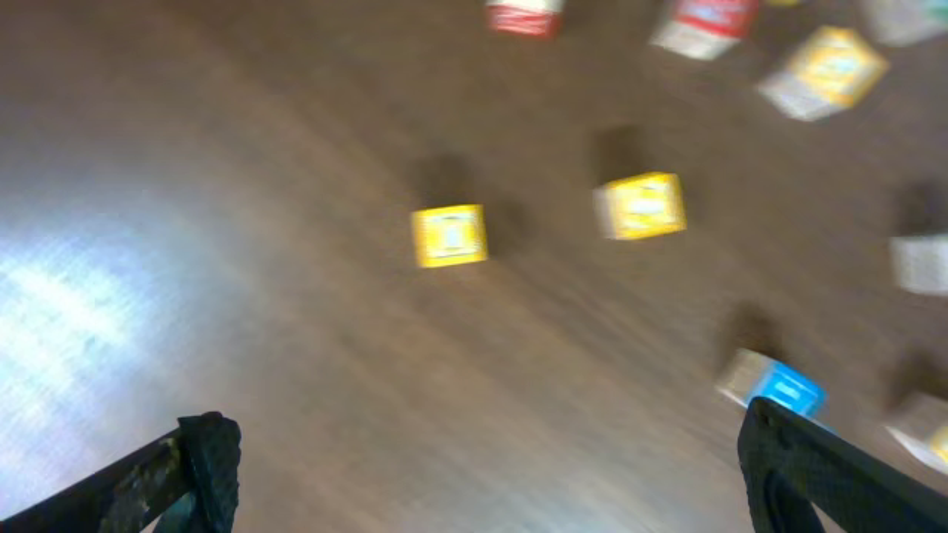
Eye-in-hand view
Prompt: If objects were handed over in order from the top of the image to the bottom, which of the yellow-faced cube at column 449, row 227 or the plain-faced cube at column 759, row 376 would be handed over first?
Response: the yellow-faced cube

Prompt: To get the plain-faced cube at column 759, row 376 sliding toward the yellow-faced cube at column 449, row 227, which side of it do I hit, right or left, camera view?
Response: right

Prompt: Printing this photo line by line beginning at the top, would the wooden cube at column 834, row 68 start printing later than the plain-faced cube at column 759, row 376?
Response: no

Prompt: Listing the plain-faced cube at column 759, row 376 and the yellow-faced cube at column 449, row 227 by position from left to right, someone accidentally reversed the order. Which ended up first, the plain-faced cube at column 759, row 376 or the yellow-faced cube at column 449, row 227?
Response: the plain-faced cube

